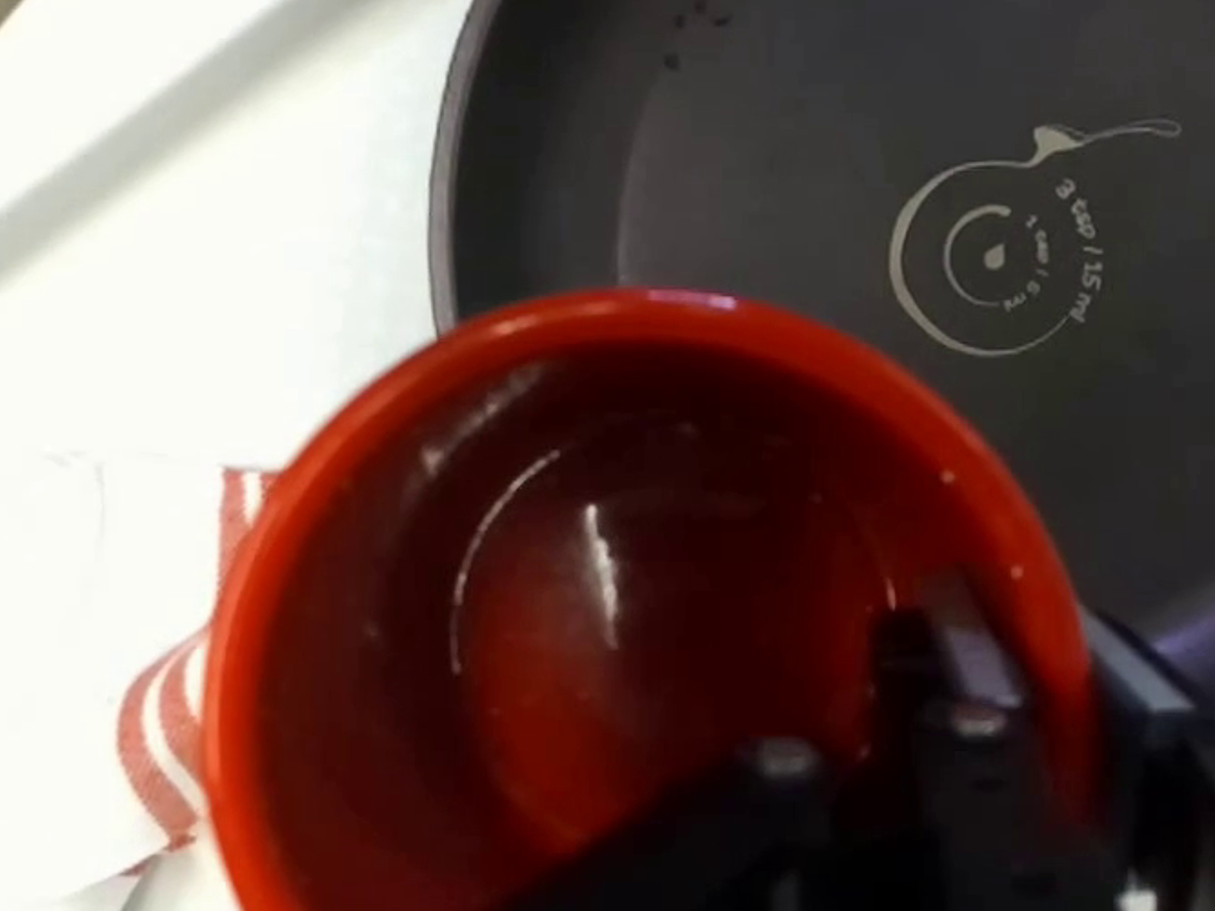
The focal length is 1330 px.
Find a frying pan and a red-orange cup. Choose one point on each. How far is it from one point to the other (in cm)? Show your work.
Frying pan: pixel (1190, 139), depth ≈ 38.1 cm
Red-orange cup: pixel (592, 539), depth ≈ 19.8 cm
Offset in the image plane ≈ 18.6 cm
Depth offset = 38.1 − 19.8 = 18.3 cm
Total distance = √(offset in the image plane² + depth offset²) = √(18.6² + 18.3²) = 26.1 cm
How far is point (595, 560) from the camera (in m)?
0.20
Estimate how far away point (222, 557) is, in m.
0.41
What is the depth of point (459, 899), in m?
0.18
